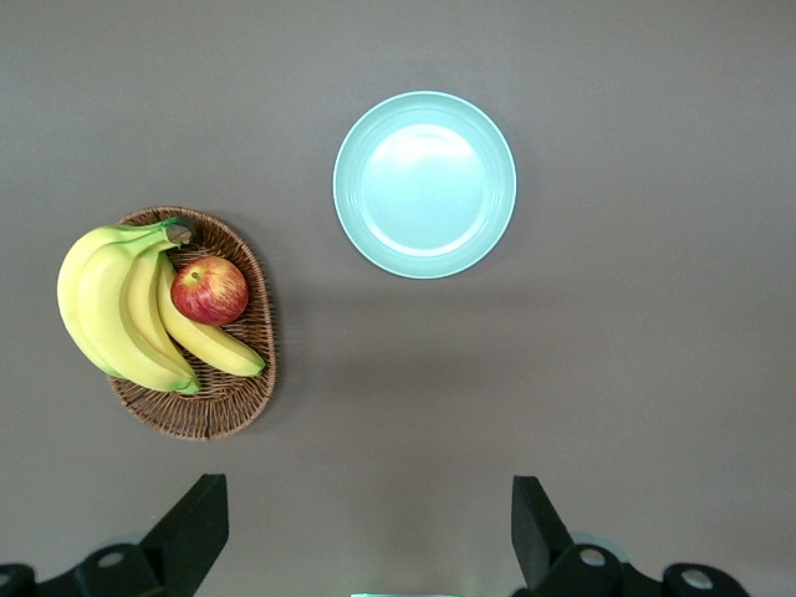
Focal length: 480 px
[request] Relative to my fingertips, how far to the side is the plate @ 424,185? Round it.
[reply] 4cm right
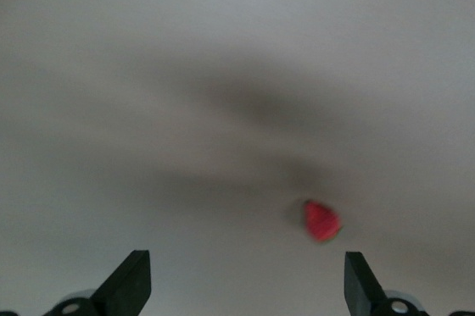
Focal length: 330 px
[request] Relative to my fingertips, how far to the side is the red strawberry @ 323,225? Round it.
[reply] 6cm right
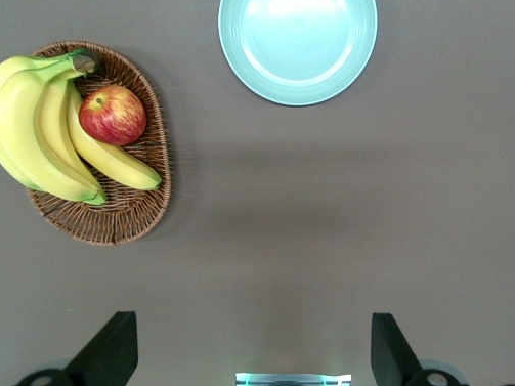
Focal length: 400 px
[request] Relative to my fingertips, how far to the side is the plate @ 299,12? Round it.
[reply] 3cm right
